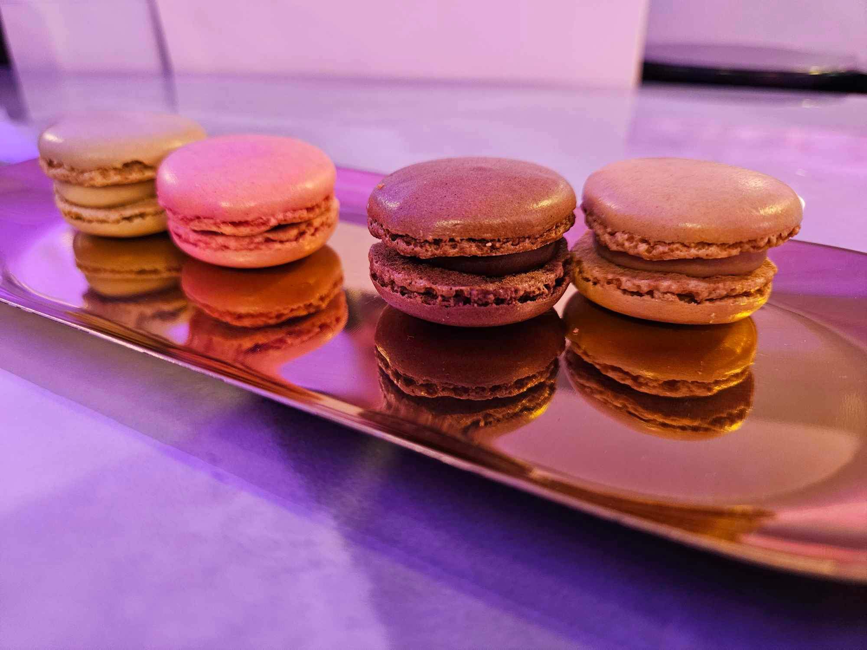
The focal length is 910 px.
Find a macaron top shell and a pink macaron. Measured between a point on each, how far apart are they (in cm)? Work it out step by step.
Macaron top shell: at (690, 201), depth ≈ 18.9 cm
Pink macaron: at (249, 199), depth ≈ 21.4 cm
Gap in the image plane ≈ 9.6 cm
Depth gap = 21.4 - 18.9 = 2.5 cm
Straight-line distance = √(gap in the image plane² + depth gap²) = √(9.6² + 2.5²) = 9.9 cm
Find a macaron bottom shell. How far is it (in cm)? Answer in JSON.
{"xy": [667, 289], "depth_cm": 19.4}
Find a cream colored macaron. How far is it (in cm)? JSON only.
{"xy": [112, 169], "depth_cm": 23.9}
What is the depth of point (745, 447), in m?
0.166
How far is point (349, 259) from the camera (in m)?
0.239
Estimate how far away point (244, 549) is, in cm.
15.7
